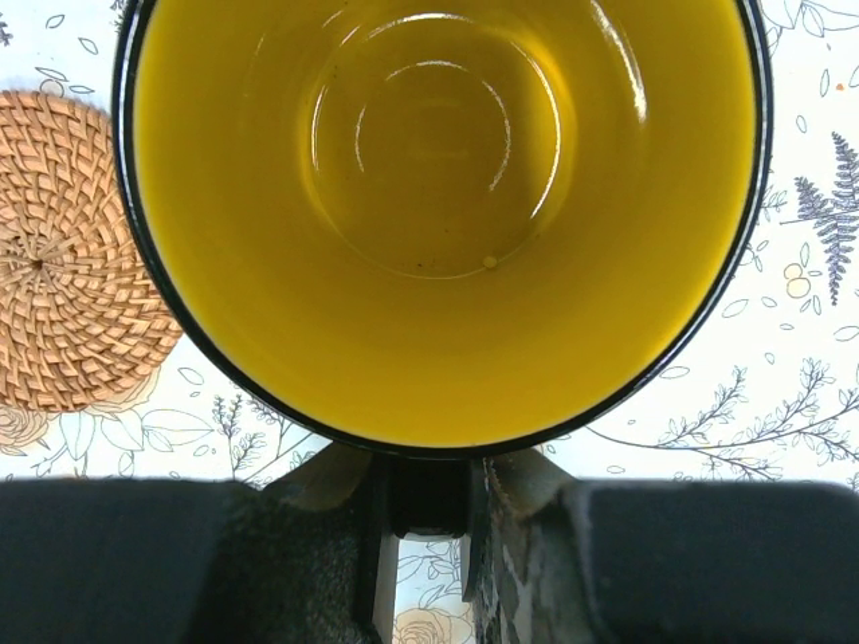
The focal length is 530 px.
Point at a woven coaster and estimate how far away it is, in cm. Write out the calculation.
Position in the image: (87, 328)
Edges: (90, 109), (90, 403)
Size in the image = 403 - 109 = 294 px
Real size ≈ 10.0 cm
Distance from the camera = focal length * real size / size in the image = 530 * 10.0 / 294 = 18.0 cm
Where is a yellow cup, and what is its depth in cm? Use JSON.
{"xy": [439, 222], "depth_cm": 14.4}
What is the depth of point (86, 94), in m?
0.17
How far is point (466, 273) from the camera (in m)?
0.14
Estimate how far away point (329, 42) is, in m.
0.12
